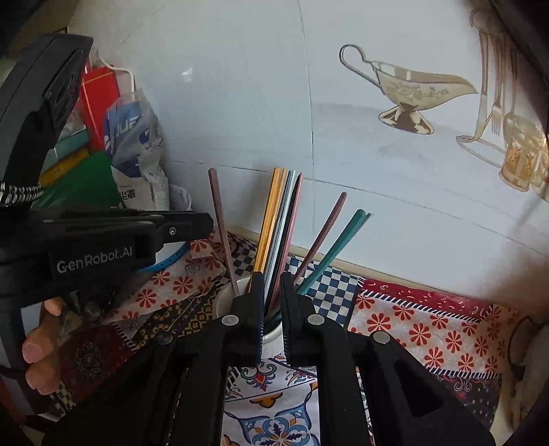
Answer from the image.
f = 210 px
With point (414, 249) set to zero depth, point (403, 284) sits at 41 millimetres.
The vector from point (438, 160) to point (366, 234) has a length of 152 millimetres.
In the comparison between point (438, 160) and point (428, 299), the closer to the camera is point (438, 160).
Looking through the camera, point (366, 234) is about 285 millimetres away.
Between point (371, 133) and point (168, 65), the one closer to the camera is point (371, 133).
